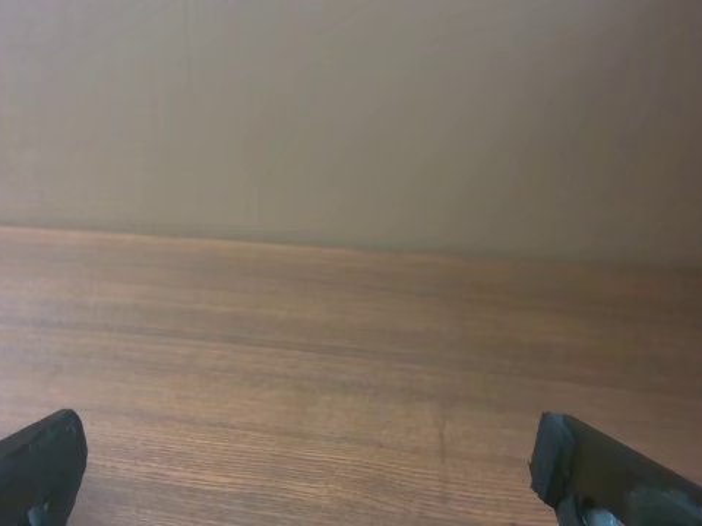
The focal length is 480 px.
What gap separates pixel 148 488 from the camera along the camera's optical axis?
285 mm

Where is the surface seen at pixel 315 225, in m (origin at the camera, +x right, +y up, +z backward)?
(-0.049, 0.050, -0.633)

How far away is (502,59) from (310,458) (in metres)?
0.463

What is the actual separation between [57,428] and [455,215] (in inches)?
22.72

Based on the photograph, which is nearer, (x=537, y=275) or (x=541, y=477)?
(x=541, y=477)

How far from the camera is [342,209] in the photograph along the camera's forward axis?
62.2cm

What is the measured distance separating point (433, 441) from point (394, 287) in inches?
8.93

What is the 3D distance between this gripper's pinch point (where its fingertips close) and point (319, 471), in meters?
0.237

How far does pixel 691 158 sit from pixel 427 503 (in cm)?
52.4

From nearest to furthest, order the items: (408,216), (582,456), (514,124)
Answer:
(582,456)
(514,124)
(408,216)

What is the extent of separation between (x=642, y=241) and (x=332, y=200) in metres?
0.398

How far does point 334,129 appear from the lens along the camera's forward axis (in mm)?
577

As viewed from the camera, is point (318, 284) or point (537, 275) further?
point (537, 275)

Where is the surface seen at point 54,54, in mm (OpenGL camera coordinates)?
(-360, 254, -546)

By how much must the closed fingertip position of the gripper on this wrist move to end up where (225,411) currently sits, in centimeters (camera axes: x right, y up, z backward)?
(-8.7, -7.7, -25.4)

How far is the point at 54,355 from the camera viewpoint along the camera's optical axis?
1.286 ft

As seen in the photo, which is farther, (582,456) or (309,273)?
(309,273)

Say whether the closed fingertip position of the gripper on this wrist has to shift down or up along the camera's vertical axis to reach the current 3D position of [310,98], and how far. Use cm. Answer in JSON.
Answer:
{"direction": "up", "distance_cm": 23.1}

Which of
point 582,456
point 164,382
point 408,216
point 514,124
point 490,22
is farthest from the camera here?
point 408,216

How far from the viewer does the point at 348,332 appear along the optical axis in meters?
0.454

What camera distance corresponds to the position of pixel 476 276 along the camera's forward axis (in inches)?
22.72

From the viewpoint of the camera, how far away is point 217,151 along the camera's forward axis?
1.947 feet

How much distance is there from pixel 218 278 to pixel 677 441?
0.441m

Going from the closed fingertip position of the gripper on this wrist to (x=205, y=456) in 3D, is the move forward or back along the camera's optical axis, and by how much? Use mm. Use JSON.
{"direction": "forward", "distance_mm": 216}

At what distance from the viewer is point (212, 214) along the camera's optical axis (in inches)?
24.84

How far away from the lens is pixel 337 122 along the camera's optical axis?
1.881ft

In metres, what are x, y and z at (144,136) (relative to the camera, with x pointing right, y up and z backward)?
(-0.265, 0.162, -0.588)
